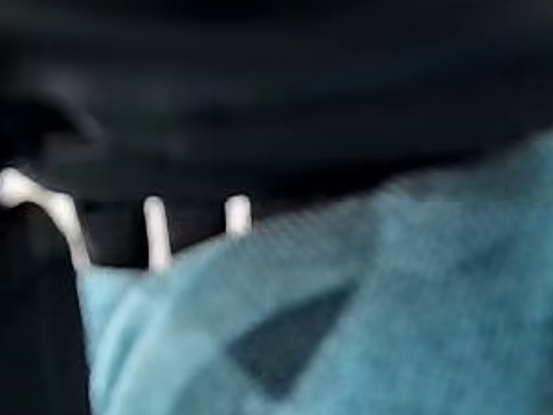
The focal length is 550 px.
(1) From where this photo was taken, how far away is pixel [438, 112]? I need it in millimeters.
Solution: roughly 66 mm
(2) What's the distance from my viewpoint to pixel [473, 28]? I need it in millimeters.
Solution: roughly 58 mm
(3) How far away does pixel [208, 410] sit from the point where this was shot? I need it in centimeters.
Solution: roughly 8.5 cm
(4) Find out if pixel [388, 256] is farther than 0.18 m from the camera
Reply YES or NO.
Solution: NO
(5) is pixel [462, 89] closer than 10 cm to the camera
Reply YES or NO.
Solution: YES
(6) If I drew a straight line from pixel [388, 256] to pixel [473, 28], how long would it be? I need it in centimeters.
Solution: roughly 3.5 cm
